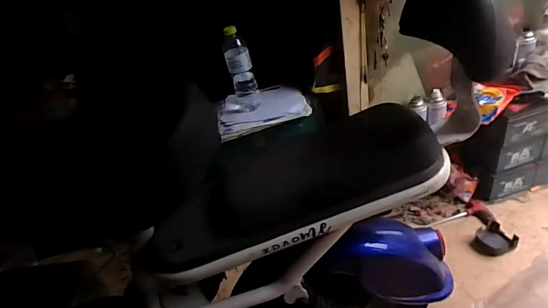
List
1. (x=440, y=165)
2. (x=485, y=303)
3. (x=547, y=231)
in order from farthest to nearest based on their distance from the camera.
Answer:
(x=547, y=231) > (x=485, y=303) > (x=440, y=165)

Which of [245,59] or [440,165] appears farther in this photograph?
[245,59]

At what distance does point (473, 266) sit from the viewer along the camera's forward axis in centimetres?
101.8

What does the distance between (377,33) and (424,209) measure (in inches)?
21.64

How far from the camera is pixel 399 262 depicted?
678 millimetres

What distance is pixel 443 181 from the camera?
0.519 meters

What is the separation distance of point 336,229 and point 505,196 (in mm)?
899

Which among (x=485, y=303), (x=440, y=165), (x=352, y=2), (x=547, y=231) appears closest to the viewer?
(x=440, y=165)

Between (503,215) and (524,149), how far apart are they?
0.201 m

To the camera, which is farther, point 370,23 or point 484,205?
point 484,205

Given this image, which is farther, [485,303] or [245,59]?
[245,59]

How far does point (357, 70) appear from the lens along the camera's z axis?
1.050 metres

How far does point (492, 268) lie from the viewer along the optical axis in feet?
3.288

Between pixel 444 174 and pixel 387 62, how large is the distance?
60.3 cm

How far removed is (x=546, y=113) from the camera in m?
1.069

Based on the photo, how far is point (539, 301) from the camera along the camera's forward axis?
771mm

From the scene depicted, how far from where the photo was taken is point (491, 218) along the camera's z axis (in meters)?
1.108

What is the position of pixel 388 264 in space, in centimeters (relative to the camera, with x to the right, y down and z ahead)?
(19.7, 19.0, 66.9)

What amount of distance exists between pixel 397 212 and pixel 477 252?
0.238 meters

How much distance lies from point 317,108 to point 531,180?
2.312 ft

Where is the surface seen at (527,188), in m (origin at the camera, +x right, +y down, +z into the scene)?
(0.773, 0.104, 1.184)

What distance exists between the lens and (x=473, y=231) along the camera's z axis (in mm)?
1070

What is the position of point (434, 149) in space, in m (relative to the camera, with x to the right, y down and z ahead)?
(0.221, -0.007, 0.536)
